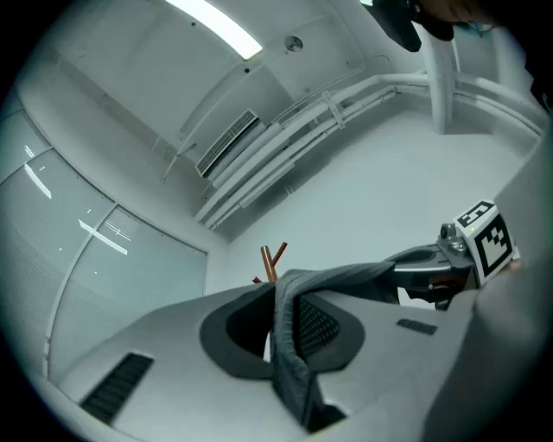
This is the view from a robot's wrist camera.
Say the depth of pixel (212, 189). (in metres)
1.621

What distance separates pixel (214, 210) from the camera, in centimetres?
143.3

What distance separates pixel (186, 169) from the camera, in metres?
1.555

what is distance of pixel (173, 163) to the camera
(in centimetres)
109.1

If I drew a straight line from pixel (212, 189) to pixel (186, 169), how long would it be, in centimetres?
52.9

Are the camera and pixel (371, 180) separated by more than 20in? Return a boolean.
true

